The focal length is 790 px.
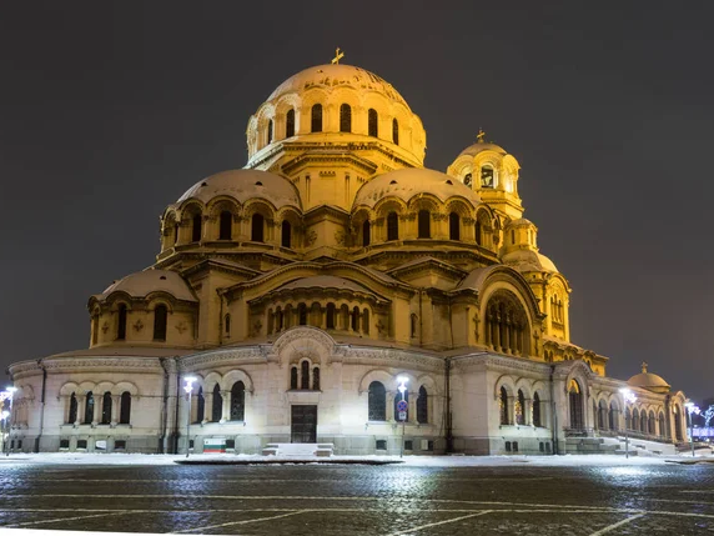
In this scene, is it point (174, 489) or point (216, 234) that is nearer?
point (174, 489)

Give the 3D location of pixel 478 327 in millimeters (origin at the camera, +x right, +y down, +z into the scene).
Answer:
(7068, 3478, 45833)

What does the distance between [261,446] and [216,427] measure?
3123mm

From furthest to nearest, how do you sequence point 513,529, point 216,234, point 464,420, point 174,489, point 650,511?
1. point 216,234
2. point 464,420
3. point 174,489
4. point 650,511
5. point 513,529

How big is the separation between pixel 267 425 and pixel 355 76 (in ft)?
94.8

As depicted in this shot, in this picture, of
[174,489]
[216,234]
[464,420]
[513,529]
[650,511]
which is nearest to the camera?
[513,529]

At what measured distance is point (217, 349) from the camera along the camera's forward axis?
41.5m

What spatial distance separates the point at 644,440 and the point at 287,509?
42.6 meters

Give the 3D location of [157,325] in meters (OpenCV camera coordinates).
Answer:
(-11.89, 3.43, 47.14)

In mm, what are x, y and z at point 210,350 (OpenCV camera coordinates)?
(-7774, 4365, 41856)

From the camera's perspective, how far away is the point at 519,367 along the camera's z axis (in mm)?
43455

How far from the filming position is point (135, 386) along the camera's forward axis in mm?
43301

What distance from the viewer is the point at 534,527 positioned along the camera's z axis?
391 inches

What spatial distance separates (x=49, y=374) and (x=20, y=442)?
421cm

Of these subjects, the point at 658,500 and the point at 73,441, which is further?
the point at 73,441

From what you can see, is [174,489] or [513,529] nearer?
[513,529]

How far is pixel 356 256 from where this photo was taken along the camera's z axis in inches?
1989

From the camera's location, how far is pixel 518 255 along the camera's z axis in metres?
62.9

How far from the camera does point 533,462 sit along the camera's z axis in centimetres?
3099

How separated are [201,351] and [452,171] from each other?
31.8 meters

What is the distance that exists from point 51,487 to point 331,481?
617cm

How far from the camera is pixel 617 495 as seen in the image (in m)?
14.6

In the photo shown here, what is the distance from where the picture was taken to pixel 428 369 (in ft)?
138
